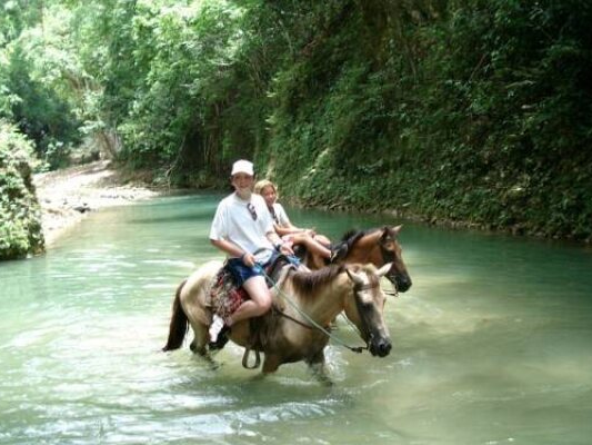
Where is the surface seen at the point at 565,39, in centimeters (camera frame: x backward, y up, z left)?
(-1537, 400, -592)

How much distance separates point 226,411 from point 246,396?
1.29ft

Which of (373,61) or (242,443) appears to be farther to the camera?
(373,61)

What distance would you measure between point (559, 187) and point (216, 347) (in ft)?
36.7

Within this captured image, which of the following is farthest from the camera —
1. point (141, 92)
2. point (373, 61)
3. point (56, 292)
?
point (141, 92)

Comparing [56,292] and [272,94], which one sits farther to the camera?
[272,94]

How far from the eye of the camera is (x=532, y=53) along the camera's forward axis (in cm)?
1730

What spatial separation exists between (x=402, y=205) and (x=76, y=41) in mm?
34354

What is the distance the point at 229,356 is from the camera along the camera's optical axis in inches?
327

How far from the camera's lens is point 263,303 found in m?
6.66

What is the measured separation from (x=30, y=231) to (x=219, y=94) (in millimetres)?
22233

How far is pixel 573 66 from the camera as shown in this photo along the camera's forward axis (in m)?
15.3

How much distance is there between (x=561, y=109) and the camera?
15.2 metres

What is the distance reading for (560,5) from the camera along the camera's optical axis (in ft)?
49.4

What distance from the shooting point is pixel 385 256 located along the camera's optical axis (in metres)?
8.54

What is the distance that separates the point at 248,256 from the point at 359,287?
46.9 inches

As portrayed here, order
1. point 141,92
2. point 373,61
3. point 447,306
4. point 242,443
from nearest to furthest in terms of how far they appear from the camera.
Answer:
point 242,443 < point 447,306 < point 373,61 < point 141,92

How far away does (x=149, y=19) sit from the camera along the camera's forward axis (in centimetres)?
3717

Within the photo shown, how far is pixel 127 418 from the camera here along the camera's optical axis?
620 cm

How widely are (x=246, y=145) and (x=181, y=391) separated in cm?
3281

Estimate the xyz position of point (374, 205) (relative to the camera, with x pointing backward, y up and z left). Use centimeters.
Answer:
(-2330, 57, -262)

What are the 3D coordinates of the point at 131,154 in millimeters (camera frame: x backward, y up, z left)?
(-47224, 4608, 11091)

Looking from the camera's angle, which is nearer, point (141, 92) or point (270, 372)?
point (270, 372)
